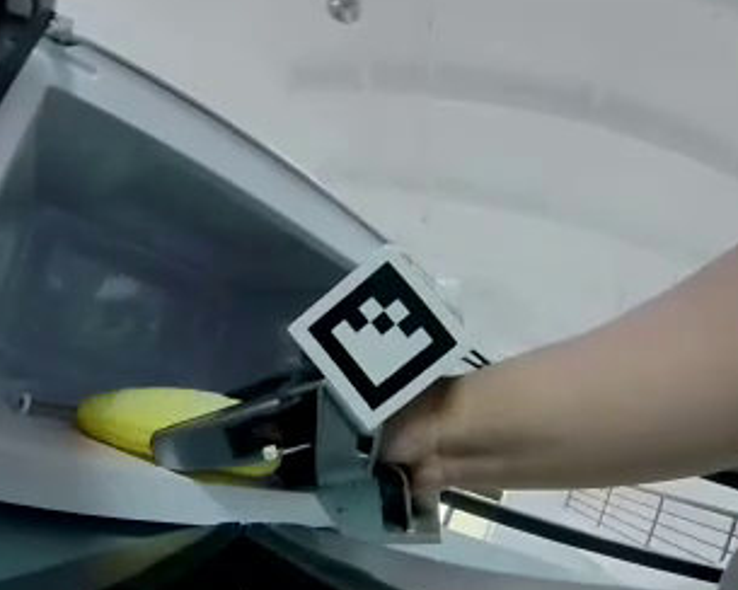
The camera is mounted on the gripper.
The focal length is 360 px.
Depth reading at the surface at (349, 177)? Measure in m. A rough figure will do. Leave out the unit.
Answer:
4.6
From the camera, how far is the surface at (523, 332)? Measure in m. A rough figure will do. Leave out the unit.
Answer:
6.7
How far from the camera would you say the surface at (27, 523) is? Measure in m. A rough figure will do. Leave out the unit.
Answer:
0.1
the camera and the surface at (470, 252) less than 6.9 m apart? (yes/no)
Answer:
Yes
